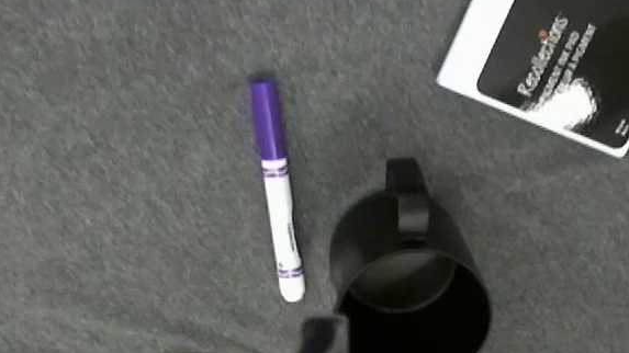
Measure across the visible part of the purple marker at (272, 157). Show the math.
True size ≈ 14.3 cm
Edge pixels: (261, 77), (293, 301)
Size in the image = sqrt((293 - 261)^2 + (301 - 77)^2) = 226 px
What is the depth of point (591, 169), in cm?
50.5
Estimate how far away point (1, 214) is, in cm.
47.9
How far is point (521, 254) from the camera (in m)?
0.527
